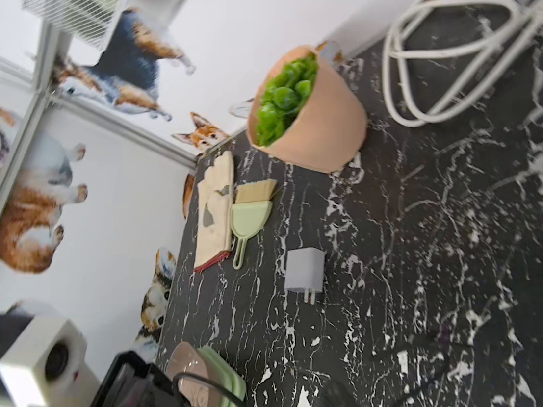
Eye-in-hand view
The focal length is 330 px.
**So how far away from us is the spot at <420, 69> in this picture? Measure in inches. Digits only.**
17.2

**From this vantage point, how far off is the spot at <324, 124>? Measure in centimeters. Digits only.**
40.7

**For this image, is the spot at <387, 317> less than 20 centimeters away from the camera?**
nope

